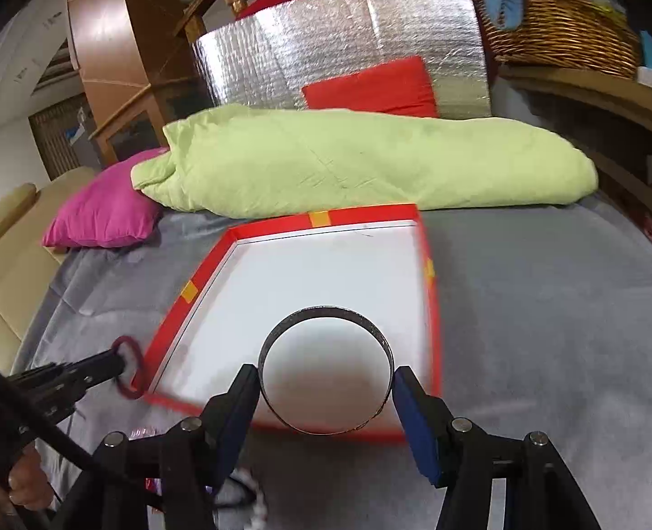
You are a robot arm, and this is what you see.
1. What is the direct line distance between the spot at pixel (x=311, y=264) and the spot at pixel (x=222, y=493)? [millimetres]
248
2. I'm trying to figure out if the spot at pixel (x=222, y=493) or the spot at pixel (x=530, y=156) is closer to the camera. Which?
spot at pixel (x=222, y=493)
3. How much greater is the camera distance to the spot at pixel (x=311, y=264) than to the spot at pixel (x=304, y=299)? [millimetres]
47
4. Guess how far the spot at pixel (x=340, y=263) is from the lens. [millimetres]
305
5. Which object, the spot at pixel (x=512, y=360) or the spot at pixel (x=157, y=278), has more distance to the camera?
spot at pixel (x=157, y=278)
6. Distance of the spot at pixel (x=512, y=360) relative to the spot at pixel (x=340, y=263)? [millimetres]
199
